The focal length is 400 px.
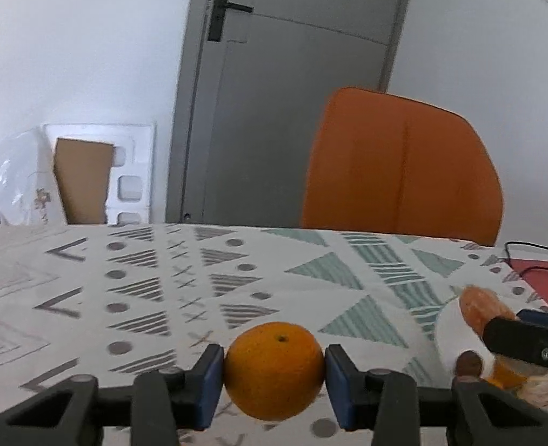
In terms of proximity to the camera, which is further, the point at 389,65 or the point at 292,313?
the point at 389,65

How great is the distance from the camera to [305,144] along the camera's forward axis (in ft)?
5.682

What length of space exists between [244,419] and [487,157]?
0.793 metres

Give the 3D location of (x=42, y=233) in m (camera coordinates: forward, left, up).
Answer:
(0.386, 0.251, -0.007)

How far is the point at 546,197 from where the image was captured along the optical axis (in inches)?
36.16

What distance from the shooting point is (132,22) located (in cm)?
132.7

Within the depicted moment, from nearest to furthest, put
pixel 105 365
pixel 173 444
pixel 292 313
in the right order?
pixel 173 444
pixel 105 365
pixel 292 313

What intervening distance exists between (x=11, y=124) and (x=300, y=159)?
1.254 metres

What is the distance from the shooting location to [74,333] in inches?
10.72

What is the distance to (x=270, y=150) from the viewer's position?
1706mm

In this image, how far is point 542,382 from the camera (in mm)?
277

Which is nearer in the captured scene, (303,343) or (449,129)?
(303,343)

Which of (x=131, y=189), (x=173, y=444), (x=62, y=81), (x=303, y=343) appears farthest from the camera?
(x=131, y=189)

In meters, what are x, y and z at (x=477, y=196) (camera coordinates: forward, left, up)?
(0.787, -0.436, 0.065)

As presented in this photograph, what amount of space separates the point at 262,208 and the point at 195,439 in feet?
5.285

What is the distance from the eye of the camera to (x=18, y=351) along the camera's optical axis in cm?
24.3

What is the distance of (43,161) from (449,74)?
153.4cm

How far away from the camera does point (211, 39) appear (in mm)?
1433

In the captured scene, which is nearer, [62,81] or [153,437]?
[153,437]

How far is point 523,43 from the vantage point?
961 mm

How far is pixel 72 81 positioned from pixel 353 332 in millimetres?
1487

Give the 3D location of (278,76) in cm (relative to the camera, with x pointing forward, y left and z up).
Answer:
(156.9, -1.5, 60.0)

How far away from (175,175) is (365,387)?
1625 millimetres
